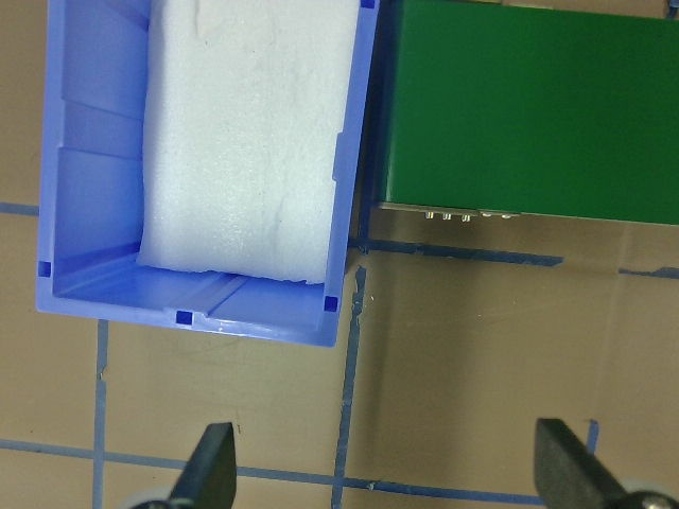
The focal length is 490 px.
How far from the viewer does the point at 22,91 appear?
0.439 meters

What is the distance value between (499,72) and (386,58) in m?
0.085

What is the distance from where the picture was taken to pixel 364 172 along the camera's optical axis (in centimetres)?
43.8

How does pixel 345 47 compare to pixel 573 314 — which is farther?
pixel 573 314

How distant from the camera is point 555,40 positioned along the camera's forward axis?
356mm

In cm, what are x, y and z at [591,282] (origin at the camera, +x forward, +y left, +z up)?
(45.3, -22.9, -2.4)

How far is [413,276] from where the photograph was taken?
0.455m

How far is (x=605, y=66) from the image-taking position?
0.358 meters

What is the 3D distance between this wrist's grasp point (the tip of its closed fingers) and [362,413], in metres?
0.328

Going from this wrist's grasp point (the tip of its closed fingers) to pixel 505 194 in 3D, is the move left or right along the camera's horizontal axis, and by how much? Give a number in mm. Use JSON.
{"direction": "right", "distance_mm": 110}

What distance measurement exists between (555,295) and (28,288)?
49.4 centimetres

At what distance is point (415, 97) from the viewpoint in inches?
14.26

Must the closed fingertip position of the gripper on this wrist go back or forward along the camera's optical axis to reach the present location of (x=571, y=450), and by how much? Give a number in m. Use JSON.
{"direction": "back", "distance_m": 0.037}

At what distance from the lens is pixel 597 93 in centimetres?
36.1

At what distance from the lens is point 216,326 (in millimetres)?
322

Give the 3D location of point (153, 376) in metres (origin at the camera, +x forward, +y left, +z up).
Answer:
(0.474, 0.182, -0.116)

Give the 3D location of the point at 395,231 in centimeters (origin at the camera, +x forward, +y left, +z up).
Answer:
(44.9, -4.8, 2.3)

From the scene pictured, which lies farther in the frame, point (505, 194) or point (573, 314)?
point (573, 314)

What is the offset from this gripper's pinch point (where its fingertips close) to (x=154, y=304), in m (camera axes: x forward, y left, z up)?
(0.175, 0.141, 0.024)

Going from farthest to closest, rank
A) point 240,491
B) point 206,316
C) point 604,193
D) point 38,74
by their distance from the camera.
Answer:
point 240,491, point 38,74, point 604,193, point 206,316

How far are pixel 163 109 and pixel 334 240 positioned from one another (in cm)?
20.4

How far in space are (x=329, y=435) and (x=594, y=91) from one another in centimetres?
37.5

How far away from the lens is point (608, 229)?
17.56 inches

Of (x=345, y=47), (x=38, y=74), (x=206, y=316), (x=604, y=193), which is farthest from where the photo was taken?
(x=38, y=74)

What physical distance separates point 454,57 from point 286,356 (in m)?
0.297

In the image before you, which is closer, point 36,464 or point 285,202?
point 285,202

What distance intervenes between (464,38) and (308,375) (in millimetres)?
319
